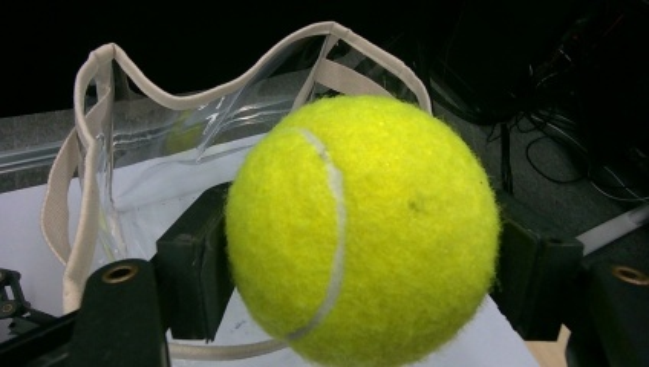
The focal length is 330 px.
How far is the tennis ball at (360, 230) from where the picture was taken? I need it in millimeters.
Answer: 60 millimeters
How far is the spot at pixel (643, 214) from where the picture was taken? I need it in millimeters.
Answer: 1326 millimeters
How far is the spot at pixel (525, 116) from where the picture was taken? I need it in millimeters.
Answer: 1649 millimeters
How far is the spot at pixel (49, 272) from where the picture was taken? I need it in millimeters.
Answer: 321 millimeters
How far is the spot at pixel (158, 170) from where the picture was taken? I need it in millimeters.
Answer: 397 millimeters
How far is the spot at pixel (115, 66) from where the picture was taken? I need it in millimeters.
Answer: 227 millimeters
